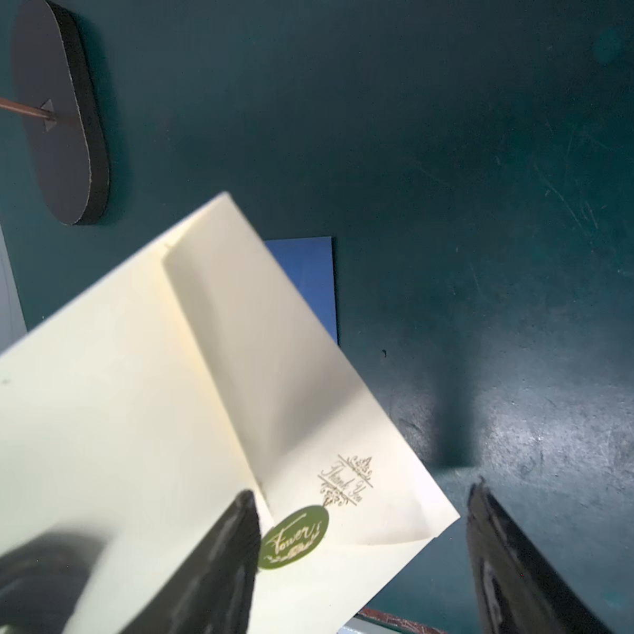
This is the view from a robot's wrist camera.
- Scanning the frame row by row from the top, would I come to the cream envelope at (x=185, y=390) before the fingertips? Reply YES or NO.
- YES
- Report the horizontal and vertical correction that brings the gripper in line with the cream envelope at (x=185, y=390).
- 4.2 cm left; 3.3 cm up
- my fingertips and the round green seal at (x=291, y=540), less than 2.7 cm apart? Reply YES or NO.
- NO
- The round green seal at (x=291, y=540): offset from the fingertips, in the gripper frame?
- 2.4 cm left; 4.1 cm down; 1.9 cm forward
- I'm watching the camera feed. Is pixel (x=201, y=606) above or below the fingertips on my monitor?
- below
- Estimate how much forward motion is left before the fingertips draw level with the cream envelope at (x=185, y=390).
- 0.7 cm
